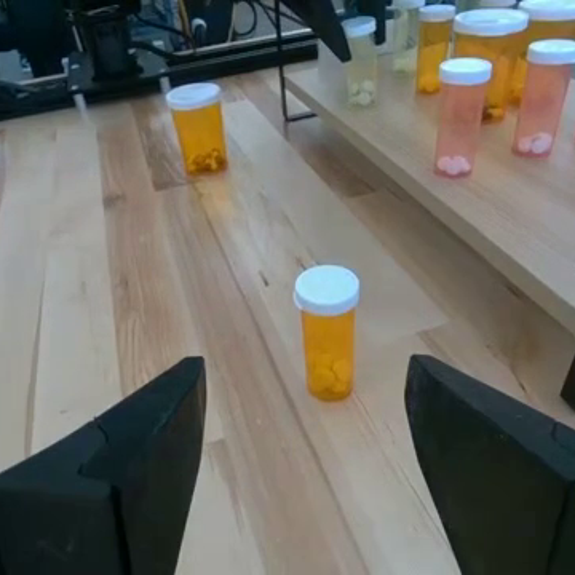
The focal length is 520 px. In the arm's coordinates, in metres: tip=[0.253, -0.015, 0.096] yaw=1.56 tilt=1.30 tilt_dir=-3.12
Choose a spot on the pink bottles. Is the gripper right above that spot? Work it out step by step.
Pink bottles: at (463, 117)
Where the gripper would land: below the image
Offset right in the image: about 0.100 m
Offset up in the image: about 0.216 m
Image right, in the arm's axes = (cos(yaw), sin(yaw)) = (cos(1.56), sin(1.56)) = (0.011, 1.000)
Image up, in the arm's axes = (-sin(yaw), cos(yaw)) = (-1.000, 0.011)
Move = offset right * image right + offset up * image up = 0.100 * (0.011, 1.000) + 0.216 * (-1.000, 0.011) = (-0.215, 0.102) m
Target = tip + move = (0.253, -0.015) + (-0.215, 0.102) = (0.038, 0.087) m
Distance to move = sqrt((-0.215)^2 + 0.102^2) = 0.238 m
Lined up (within 0.02 m)? 0.238 >= 0.02, so no
